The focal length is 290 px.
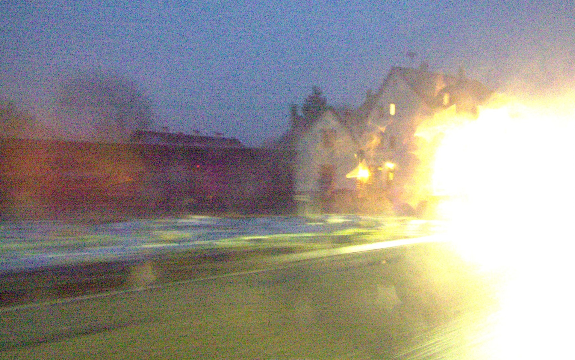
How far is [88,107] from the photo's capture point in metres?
28.9

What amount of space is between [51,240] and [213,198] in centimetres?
1689

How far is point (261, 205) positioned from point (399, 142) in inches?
732

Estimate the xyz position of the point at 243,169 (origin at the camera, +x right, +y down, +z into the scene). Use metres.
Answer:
(-3.94, -1.02, 25.05)

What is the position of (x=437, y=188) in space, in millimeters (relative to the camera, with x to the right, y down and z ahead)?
(15449, 607, 30864)

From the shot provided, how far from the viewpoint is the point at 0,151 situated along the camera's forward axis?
66.9 feet

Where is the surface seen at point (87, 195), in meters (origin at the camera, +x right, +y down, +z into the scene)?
(-15.13, 0.95, 22.06)

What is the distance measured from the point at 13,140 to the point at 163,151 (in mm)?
9185

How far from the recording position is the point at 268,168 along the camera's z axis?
1011 inches

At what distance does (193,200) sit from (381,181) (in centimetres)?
2358

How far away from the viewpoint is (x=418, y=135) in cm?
3148

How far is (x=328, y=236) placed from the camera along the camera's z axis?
293 inches

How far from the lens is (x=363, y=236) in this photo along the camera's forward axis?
7.34 meters

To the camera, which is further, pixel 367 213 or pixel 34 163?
pixel 34 163

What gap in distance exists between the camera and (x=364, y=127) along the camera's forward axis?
41.0m

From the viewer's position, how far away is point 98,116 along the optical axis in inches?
1154

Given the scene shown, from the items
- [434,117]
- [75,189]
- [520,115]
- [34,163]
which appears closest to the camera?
[34,163]

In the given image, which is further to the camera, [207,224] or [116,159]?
[116,159]

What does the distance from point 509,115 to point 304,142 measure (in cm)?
2538

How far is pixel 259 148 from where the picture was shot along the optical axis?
2498 cm

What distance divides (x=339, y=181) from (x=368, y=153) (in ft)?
47.3

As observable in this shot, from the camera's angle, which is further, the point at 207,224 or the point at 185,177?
the point at 185,177

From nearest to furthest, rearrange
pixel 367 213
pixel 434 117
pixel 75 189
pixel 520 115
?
pixel 367 213 < pixel 75 189 < pixel 434 117 < pixel 520 115
